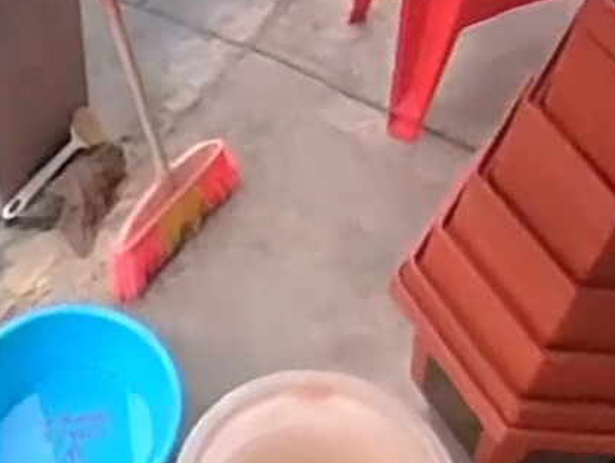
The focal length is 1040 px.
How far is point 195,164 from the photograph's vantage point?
1.723m

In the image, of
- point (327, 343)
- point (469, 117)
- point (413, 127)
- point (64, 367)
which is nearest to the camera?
point (64, 367)

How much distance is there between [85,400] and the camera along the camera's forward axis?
148.2 cm

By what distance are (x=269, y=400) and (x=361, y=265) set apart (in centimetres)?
44.2

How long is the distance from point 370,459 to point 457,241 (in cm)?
30.9

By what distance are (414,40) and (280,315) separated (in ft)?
1.757

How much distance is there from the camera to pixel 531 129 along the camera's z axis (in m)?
1.122

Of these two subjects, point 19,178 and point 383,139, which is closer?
point 19,178

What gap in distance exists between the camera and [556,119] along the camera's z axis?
1086 millimetres

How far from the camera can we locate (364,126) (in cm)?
201.2

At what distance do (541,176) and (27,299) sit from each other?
0.928m

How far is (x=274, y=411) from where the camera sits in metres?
1.328

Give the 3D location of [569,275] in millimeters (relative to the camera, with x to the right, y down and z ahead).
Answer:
(275, 47, 1147)

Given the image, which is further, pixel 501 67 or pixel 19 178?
pixel 501 67

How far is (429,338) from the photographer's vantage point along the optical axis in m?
1.320

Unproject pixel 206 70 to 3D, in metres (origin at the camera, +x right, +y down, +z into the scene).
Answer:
(-0.195, -0.311, 1.997)

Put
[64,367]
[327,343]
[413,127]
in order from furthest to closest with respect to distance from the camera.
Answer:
[413,127]
[327,343]
[64,367]

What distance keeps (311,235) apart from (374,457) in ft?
1.671

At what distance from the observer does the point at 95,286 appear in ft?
5.487

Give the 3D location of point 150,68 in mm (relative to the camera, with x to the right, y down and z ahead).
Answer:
(-298, -309, 1954)

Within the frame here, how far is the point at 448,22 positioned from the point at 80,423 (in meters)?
0.901

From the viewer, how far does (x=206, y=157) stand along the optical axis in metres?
1.748
